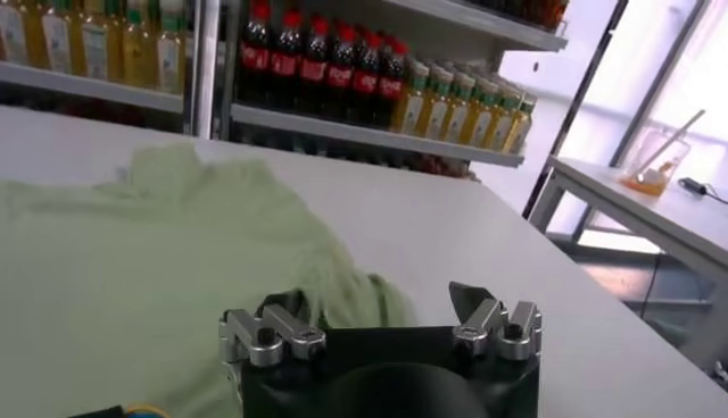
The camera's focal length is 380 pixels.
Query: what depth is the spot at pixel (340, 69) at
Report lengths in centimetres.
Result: around 96.4 cm
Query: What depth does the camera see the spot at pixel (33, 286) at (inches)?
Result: around 9.0 in
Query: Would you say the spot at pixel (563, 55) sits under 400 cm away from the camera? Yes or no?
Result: yes
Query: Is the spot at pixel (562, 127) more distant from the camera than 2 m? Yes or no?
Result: no
